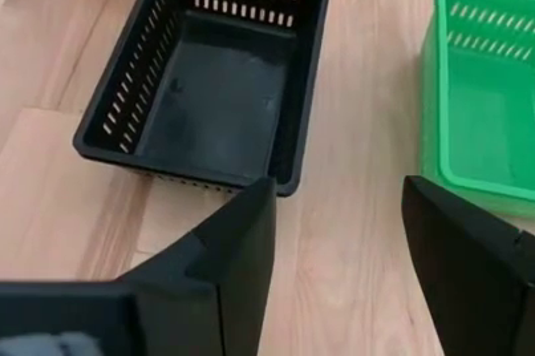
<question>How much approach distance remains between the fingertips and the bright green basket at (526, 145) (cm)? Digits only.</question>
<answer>18.3</answer>
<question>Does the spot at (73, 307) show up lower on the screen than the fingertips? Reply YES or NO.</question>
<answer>YES</answer>
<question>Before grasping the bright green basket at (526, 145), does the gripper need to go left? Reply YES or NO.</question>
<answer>NO</answer>
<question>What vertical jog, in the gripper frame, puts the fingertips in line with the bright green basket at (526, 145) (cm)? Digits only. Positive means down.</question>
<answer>6.8</answer>
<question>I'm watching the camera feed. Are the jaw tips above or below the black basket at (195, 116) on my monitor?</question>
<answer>below</answer>
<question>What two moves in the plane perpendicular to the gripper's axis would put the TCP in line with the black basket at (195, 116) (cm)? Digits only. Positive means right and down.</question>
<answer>-7.8, 4.2</answer>
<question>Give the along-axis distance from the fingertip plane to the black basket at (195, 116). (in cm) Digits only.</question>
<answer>17.0</answer>
